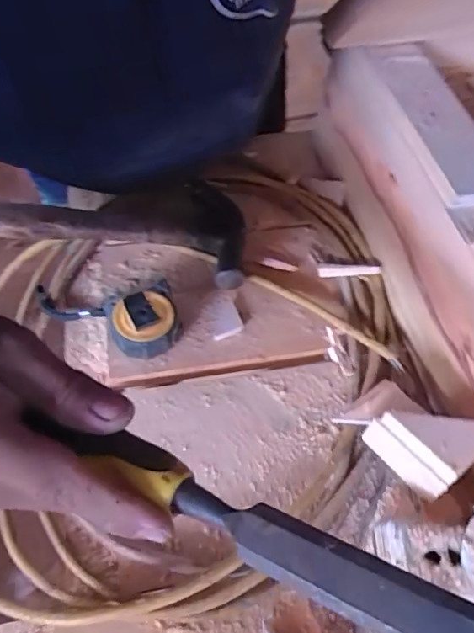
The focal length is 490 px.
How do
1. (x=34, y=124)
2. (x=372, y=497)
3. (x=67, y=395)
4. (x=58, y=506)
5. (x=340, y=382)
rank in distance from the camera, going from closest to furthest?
(x=58, y=506)
(x=67, y=395)
(x=34, y=124)
(x=372, y=497)
(x=340, y=382)

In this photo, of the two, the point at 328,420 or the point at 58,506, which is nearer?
the point at 58,506

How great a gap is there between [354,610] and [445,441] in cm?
17.7

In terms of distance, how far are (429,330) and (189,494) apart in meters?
0.279

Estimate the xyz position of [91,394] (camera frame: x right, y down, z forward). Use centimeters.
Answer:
(-6.6, 3.5, 22.0)

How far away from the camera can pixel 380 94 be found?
0.439 meters

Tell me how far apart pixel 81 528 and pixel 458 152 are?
40.5 cm

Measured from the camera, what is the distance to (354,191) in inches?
19.93

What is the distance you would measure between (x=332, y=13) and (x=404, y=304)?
28.4 centimetres

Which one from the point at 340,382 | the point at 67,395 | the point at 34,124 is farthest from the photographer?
the point at 340,382

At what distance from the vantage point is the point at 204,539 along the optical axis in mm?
353

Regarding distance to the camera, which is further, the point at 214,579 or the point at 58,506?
the point at 214,579

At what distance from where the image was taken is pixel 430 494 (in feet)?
1.091

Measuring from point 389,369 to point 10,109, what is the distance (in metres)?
0.340

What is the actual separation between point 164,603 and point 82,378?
178 mm

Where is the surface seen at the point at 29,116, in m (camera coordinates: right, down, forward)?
(-0.127, -0.121, 0.295)

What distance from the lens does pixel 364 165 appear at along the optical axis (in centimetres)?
48.3

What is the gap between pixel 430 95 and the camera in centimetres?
42.4

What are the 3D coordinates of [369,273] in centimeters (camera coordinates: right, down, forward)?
(12.7, -4.1, 47.4)

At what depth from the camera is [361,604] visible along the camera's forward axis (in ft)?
0.566

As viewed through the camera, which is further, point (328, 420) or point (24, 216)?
point (24, 216)

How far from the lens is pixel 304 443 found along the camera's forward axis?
397 mm

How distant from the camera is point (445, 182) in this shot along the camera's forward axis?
371mm
